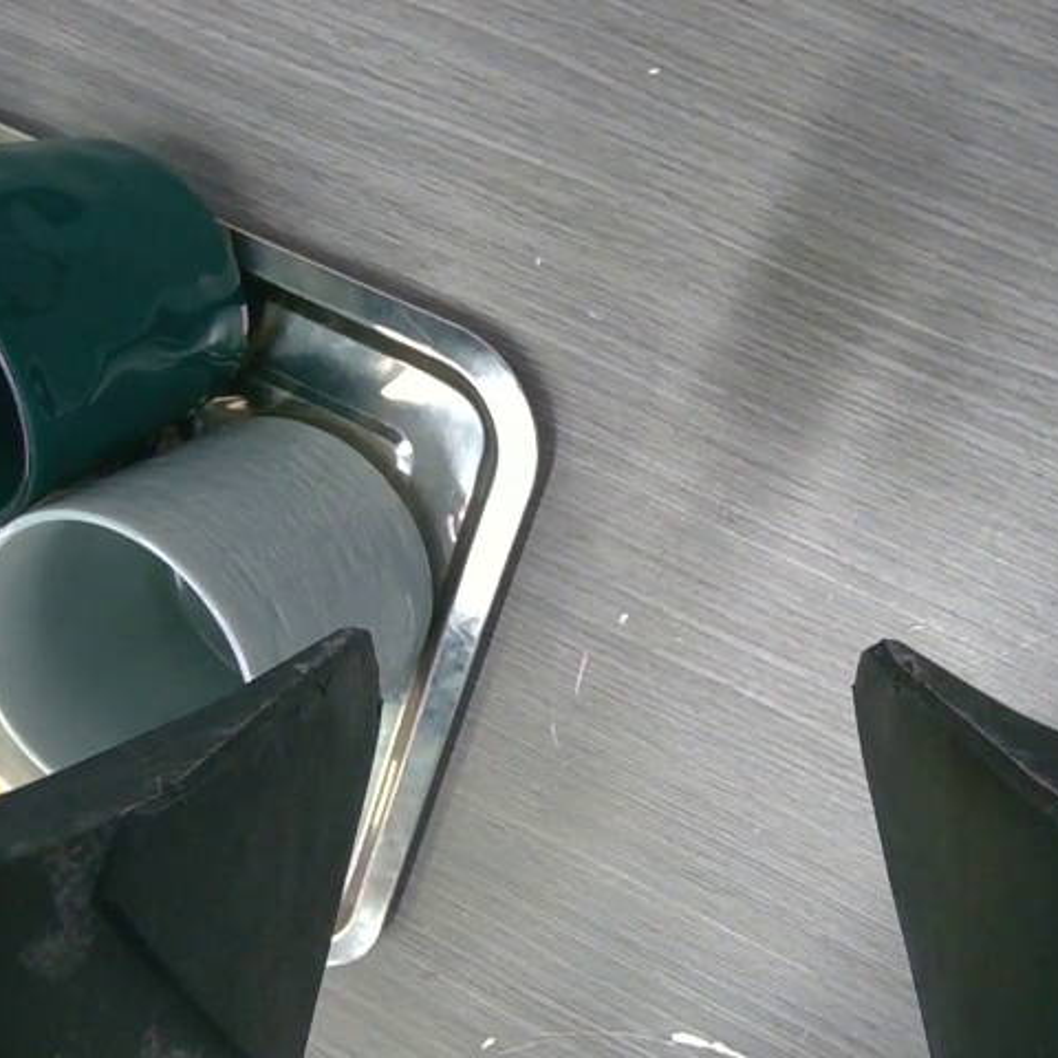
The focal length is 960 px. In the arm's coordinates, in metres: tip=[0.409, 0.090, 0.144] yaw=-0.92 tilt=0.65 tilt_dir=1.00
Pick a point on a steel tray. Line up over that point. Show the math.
Steel tray: at (369, 369)
Spot straight below the gripper: (739, 485)
Offset right in the image ≈ -0.113 m
Offset up in the image ≈ 0.031 m
Image right, in the arm's axes = (cos(yaw), sin(yaw)) = (cos(-0.92), sin(-0.92)) = (0.606, -0.796)
Image up, in the arm's axes = (-sin(yaw), cos(yaw)) = (0.796, 0.606)
Move = offset right · image right + offset up · image up = -0.113 · (0.606, -0.796) + 0.031 · (0.796, 0.606) = (-0.044, 0.109) m
Goal = tip + move = (0.409, 0.090) + (-0.044, 0.109) = (0.365, 0.199) m
Distance to move = √((-0.044)² + 0.109²) = 0.118 m
Already lined up (within 0.02 m)? 0.118 ≥ 0.02, so no
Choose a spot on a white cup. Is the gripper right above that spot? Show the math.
White cup: at (239, 549)
Spot straight below the gripper: (739, 485)
Offset right in the image ≈ -0.115 m
Offset up in the image ≈ -0.008 m
Image right, in the arm's axes = (cos(yaw), sin(yaw)) = (cos(-0.92), sin(-0.92)) = (0.606, -0.796)
Image up, in the arm's axes = (-sin(yaw), cos(yaw)) = (0.796, 0.606)
Move = offset right · image right + offset up · image up = -0.115 · (0.606, -0.796) + (-0.008) · (0.796, 0.606) = (-0.076, 0.087) m
Goal = tip + move = (0.409, 0.090) + (-0.076, 0.087) = (0.333, 0.177) m
Distance to move = √((-0.076)² + 0.087²) = 0.116 m
Lined up (within 0.02 m)? 0.116 ≥ 0.02, so no
